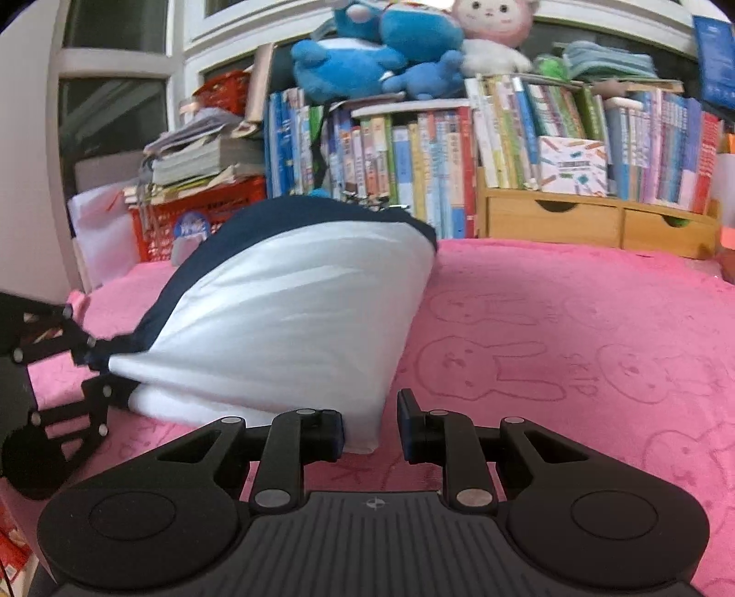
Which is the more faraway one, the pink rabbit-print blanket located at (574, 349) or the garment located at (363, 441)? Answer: The pink rabbit-print blanket.
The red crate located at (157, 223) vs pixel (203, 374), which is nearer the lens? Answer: Pixel (203, 374).
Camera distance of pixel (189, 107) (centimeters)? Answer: 48.7cm.
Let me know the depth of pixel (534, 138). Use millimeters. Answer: 486mm.
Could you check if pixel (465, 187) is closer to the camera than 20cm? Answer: No.
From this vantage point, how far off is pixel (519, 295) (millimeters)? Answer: 329mm.
